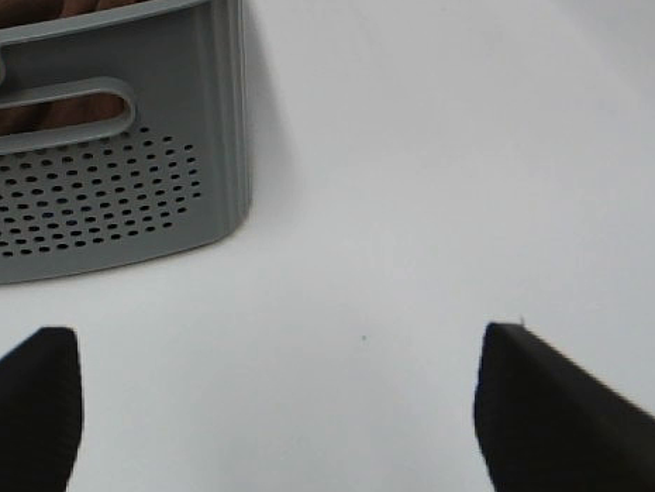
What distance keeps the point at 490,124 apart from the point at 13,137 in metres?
0.342

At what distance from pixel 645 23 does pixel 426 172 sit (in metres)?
0.269

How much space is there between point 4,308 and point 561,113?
414 mm

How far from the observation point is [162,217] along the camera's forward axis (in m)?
0.403

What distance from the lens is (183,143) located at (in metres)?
0.360

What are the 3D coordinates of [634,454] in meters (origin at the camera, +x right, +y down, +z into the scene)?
(0.034, 0.023, 0.083)

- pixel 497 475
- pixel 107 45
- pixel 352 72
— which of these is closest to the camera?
pixel 497 475

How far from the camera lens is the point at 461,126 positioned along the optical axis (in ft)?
1.718

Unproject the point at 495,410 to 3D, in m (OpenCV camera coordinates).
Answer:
(0.027, 0.026, 0.117)

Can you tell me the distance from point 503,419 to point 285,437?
27.9 centimetres

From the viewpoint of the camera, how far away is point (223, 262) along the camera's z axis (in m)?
0.443

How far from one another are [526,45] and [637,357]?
0.285 m

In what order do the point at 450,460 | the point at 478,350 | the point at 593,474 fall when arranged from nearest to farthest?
the point at 593,474, the point at 450,460, the point at 478,350

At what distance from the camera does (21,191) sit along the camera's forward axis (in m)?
0.352

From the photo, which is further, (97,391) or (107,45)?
(97,391)

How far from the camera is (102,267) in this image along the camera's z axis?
42.4 centimetres

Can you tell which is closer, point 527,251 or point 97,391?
point 97,391

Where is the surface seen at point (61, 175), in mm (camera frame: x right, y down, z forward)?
(-137, -36, 350)

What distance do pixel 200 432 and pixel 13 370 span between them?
292 millimetres

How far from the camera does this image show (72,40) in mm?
285

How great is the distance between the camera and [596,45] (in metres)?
0.586

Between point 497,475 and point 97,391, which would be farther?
point 97,391

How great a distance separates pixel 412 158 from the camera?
1.648 ft
